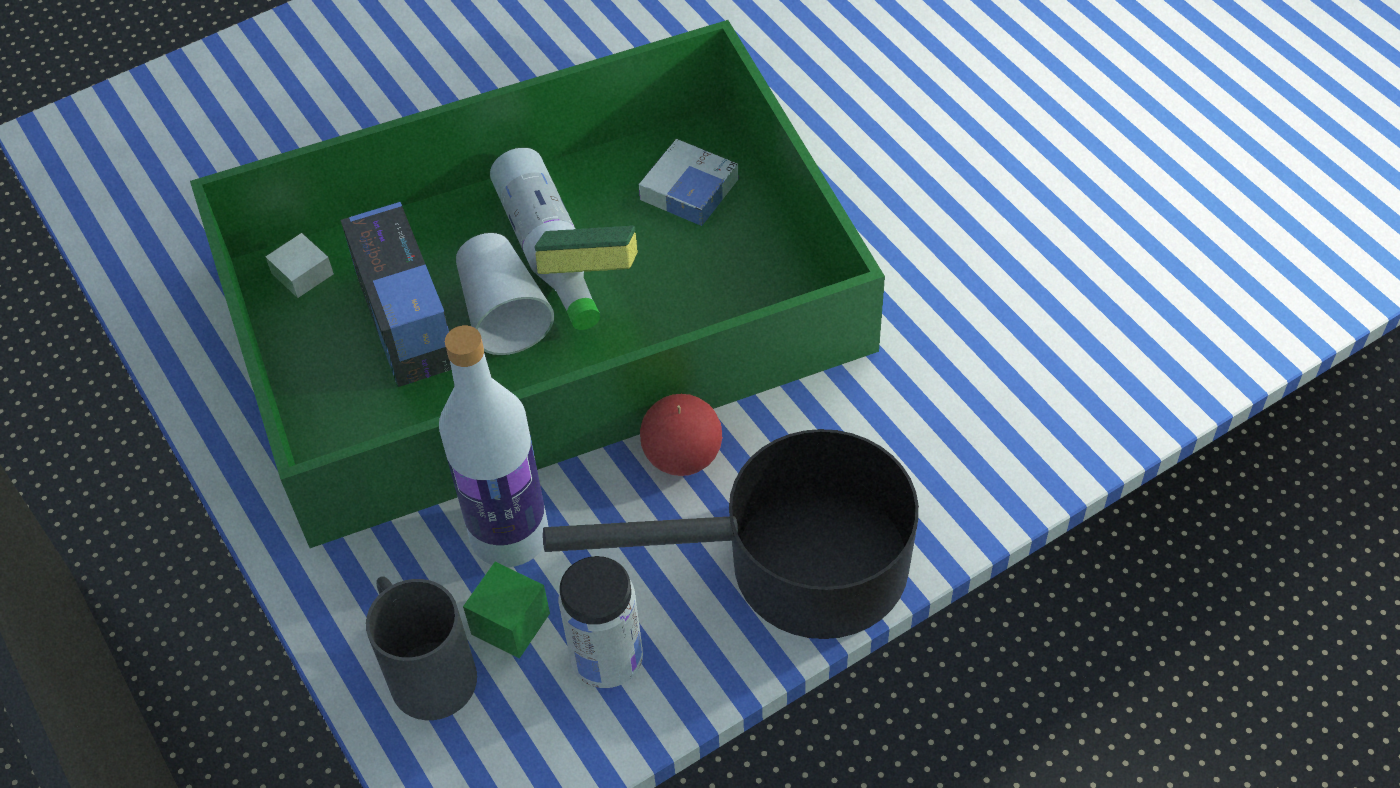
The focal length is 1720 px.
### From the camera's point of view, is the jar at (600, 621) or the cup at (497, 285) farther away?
cup

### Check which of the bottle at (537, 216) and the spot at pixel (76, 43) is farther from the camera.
spot at pixel (76, 43)

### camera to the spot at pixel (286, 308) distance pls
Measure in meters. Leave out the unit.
1.82

